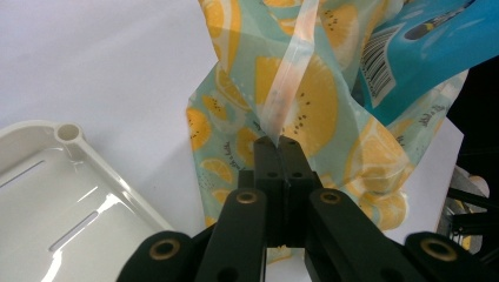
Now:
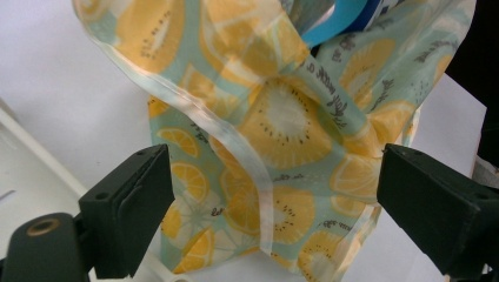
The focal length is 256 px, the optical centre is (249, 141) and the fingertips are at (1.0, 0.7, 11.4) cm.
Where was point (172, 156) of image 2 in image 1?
[213, 185]
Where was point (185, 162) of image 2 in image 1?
[224, 188]
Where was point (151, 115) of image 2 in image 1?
[194, 149]
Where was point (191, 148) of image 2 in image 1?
[226, 175]
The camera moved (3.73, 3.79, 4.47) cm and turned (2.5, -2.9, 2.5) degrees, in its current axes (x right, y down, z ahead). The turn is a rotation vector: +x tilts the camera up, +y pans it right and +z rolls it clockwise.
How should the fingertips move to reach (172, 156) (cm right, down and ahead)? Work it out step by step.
In image 1: (213, 185)
Lens distortion: small
Corrected for the turn = (213, 185) rotated by (-2.5, 2.9, -2.5) degrees = (228, 198)
Parallax in x = 228 - 172 = 56 px
Pixels from centre = 228 - 249 = -21 px
Depth = (focal length * move right - pixels from centre * move ahead) / parallax = (256 * 3.73 - (-21) * 4.47) / 56 = (954.88 - (-93.87)) / 56 = 1048.75 / 56 = 18.7 cm
Right of the camera = (x - centre x) * depth / focal length = (172 - 249) * 18.7 / 256 = -5.6 cm
Down from the camera = (y - centre y) * depth / focal length = (156 - 141) * 18.7 / 256 = 1.1 cm
Offset = (right, down, depth) - fingertips = (-5.6, 1.1, 18.7) - (1.0, 0.7, 11.4) = (-6.6, 0.4, 7.3) cm
Between the fingers? no
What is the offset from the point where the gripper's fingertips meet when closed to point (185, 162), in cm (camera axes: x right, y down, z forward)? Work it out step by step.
In image 1: (224, 188)
Lens distortion: small
Corrected for the turn = (224, 188) rotated by (-2.5, 2.9, -2.5) degrees = (239, 200)
Parallax in x = 239 - 185 = 54 px
Pixels from centre = 239 - 249 = -10 px
Depth = (focal length * move right - pixels from centre * move ahead) / parallax = (256 * 3.73 - (-10) * 4.47) / 54 = (954.88 - (-44.7)) / 54 = 999.58 / 54 = 18.5 cm
Right of the camera = (x - centre x) * depth / focal length = (185 - 249) * 18.5 / 256 = -4.6 cm
Down from the camera = (y - centre y) * depth / focal length = (162 - 141) * 18.5 / 256 = 1.5 cm
Offset = (right, down, depth) - fingertips = (-4.6, 1.5, 18.5) - (1.0, 0.7, 11.4) = (-5.6, 0.8, 7.1) cm
Between the fingers? no
